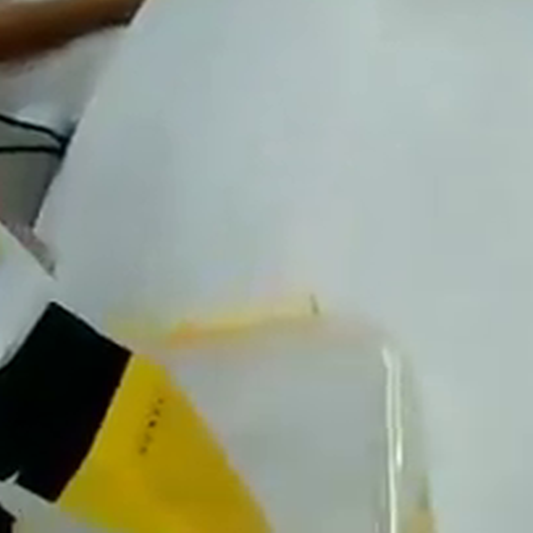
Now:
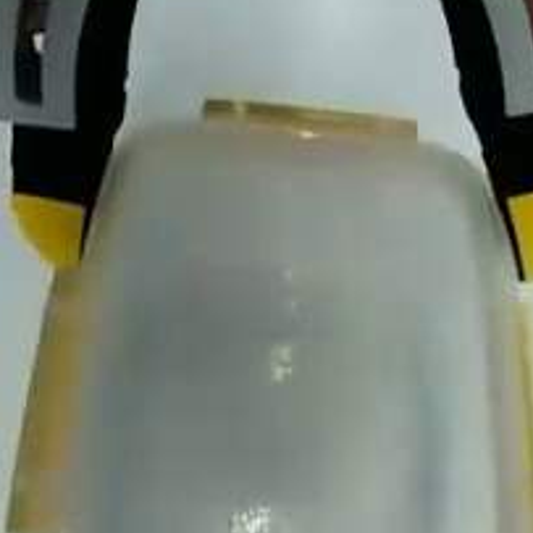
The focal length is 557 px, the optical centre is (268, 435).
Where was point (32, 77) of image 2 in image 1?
moved
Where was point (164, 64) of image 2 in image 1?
[165, 159]
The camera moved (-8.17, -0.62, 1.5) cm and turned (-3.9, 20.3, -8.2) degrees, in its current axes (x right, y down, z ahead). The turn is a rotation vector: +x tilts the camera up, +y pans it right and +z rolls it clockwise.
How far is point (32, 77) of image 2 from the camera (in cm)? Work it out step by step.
In image 1: it moved, so can't triangulate
Depth: about 9.2 cm
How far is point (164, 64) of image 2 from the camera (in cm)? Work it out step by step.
In image 1: (165, 159)
Lens distortion: too large to triangulate
Depth: about 24.2 cm
